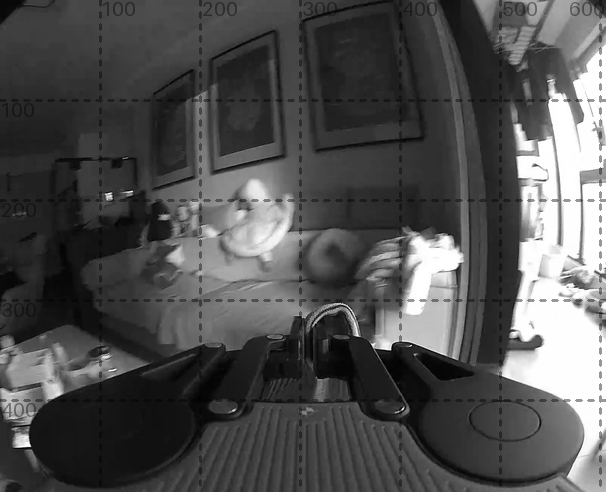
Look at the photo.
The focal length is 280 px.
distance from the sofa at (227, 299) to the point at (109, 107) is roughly 2.99 m
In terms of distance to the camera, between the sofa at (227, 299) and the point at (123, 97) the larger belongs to the point at (123, 97).
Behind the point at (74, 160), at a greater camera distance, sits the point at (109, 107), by 0.32 m.
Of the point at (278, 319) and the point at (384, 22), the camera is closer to the point at (278, 319).
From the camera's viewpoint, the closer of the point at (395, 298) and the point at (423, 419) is the point at (423, 419).
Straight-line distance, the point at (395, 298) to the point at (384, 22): 1.74 m.
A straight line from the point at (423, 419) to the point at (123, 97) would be 3.61 m long.
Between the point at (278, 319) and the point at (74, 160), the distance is 2.82 m.
